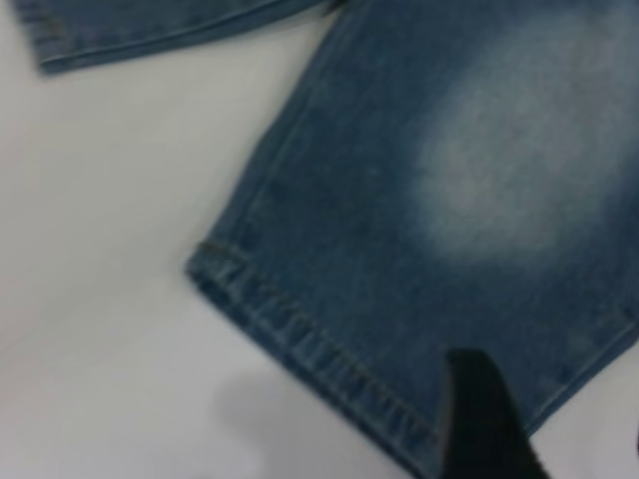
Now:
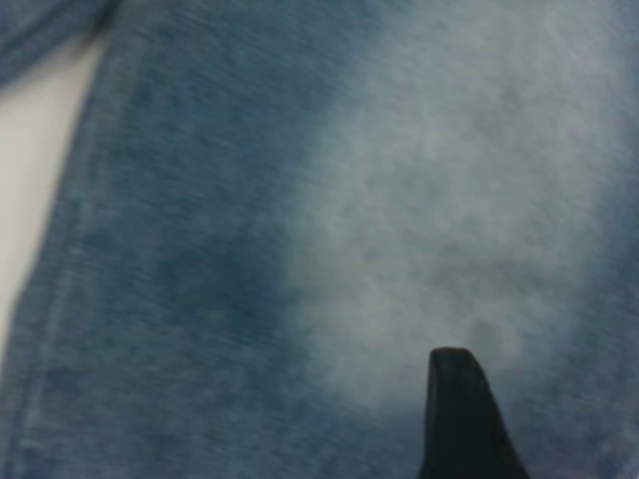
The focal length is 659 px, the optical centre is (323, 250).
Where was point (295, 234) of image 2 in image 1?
[429, 137]
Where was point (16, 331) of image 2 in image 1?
[257, 154]
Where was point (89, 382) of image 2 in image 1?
[291, 193]
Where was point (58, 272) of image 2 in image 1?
[289, 126]
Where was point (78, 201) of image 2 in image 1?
[310, 88]
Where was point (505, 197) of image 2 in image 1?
[563, 145]
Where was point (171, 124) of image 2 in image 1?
[372, 57]
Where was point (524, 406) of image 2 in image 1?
[549, 275]
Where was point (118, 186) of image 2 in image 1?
[334, 85]
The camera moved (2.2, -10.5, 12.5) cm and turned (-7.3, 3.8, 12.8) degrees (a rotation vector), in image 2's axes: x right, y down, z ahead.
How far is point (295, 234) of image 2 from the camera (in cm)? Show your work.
In image 1: (429, 137)
Lens distortion: small
Corrected for the turn = (429, 137) rotated by (7.3, -3.8, -12.8) degrees = (350, 33)
Disparity in y = 33 − 234 = -201 px
Pixels from centre = 33 − 250 = -217 px
Depth = (focal length × move down − pixels from centre × move ahead) / disparity = (659 × (-10.5) − (-217) × 12.5) / (-201) = (-6919.5 − (-2712.5)) / (-201) = -4207 / (-201) = 20.9 cm
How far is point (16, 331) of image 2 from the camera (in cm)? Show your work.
In image 1: (257, 154)
Lens distortion: small
Corrected for the turn = (257, 154) rotated by (7.3, -3.8, -12.8) degrees = (181, 88)
Disparity in y = 88 − 331 = -243 px
Pixels from centre = 88 − 250 = -162 px
Depth = (focal length × move down − pixels from centre × move ahead) / disparity = (659 × (-10.5) − (-162) × 12.5) / (-243) = (-6919.5 − (-2025)) / (-243) = -4894.5 / (-243) = 20.1 cm
